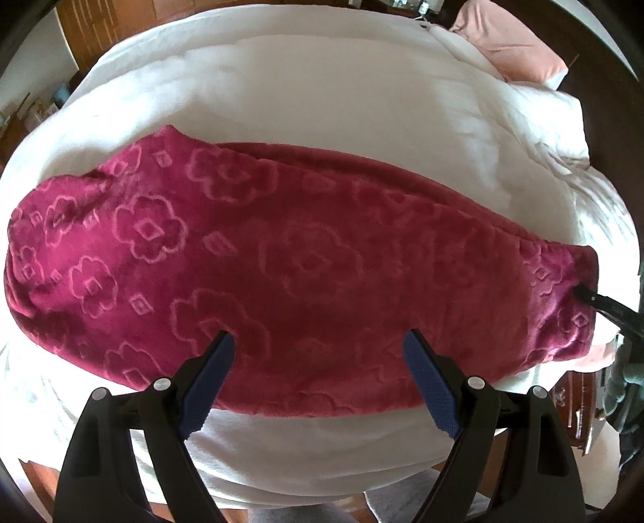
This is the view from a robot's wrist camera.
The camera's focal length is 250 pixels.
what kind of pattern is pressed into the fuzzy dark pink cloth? flowers and little diamonds
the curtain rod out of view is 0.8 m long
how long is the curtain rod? the curtain rod is 0.8 m long.
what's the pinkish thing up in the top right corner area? a pillow
distance camera the point at (113, 280)
(Unit: cm) 19.1 centimetres
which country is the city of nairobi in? nairobi is in kenya.
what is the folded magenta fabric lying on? a white bed
